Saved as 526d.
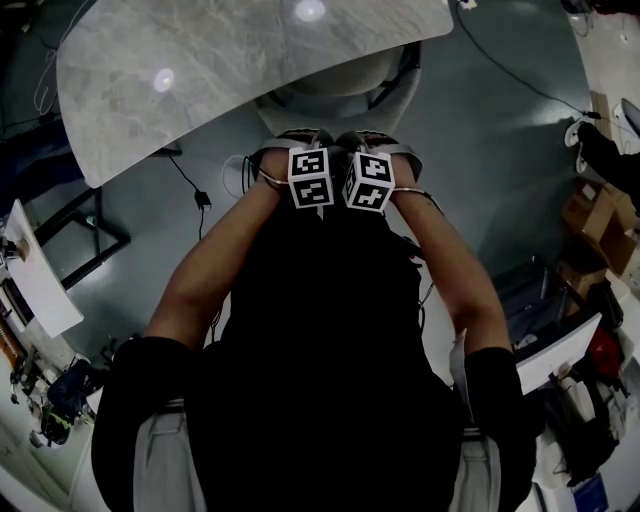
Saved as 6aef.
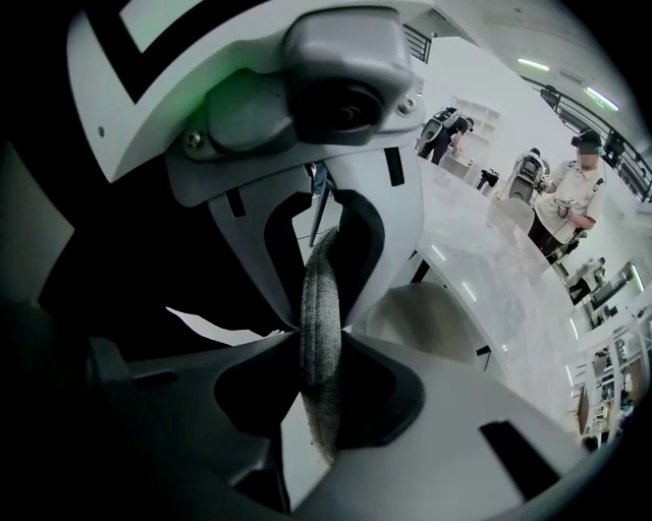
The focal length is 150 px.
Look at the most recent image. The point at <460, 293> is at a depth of 16.4cm.
